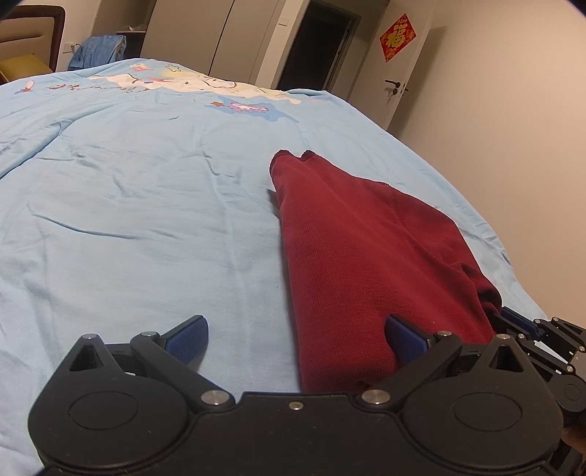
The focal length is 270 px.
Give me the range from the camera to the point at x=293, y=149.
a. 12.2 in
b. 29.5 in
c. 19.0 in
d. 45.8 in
c

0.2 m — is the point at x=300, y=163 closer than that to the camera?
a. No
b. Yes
a

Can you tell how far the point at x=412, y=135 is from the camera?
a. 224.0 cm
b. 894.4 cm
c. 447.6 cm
a

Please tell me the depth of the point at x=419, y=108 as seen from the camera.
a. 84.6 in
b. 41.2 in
a

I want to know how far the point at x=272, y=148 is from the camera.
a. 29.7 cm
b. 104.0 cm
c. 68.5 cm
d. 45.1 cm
d

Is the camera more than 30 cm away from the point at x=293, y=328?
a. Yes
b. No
b

